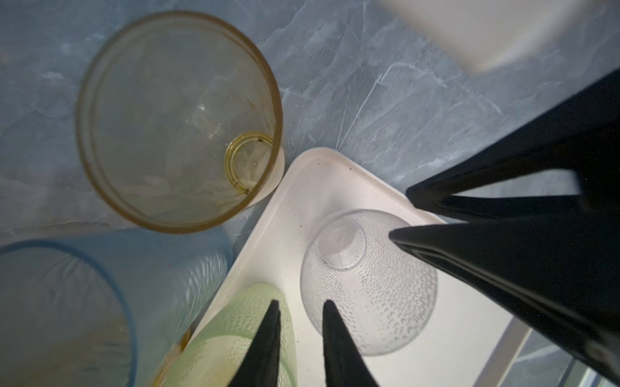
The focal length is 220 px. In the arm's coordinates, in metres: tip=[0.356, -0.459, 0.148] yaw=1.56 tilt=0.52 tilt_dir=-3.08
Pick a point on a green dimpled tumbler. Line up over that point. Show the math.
Green dimpled tumbler: at (210, 360)
Spot straight below the gripper: (304, 250)
Offset right in the picture ≈ -0.054 m
Offset up in the picture ≈ -0.040 m
Picture right, in the arm's axes = (cos(yaw), sin(yaw)) = (cos(1.56), sin(1.56)) = (0.011, 1.000)
Picture up, in the arm's axes = (-sin(yaw), cos(yaw)) = (-1.000, 0.011)
Move = offset right × picture right + offset up × picture up = -0.054 × (0.011, 1.000) + (-0.040) × (-1.000, 0.011) = (0.039, -0.054) m
Goal = tip + move = (0.356, -0.459) + (0.039, -0.054) = (0.395, -0.513) m
Distance to move = √(0.039² + (-0.054)²) = 0.067 m
Lined up to begin with (within 0.02 m)? 0.067 ≥ 0.02, so no
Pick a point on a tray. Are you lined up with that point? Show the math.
Tray: at (470, 331)
Spot straight below the gripper: (304, 250)
Offset right in the picture ≈ 0.165 m
Offset up in the picture ≈ -0.074 m
Picture right, in the arm's axes = (cos(yaw), sin(yaw)) = (cos(1.56), sin(1.56)) = (0.011, 1.000)
Picture up, in the arm's axes = (-sin(yaw), cos(yaw)) = (-1.000, 0.011)
Move = offset right × picture right + offset up × picture up = 0.165 × (0.011, 1.000) + (-0.074) × (-1.000, 0.011) = (0.076, 0.164) m
Goal = tip + move = (0.356, -0.459) + (0.076, 0.164) = (0.432, -0.295) m
Distance to move = √(0.076² + 0.164²) = 0.181 m
Lined up (within 0.02 m)? 0.181 ≥ 0.02, so no
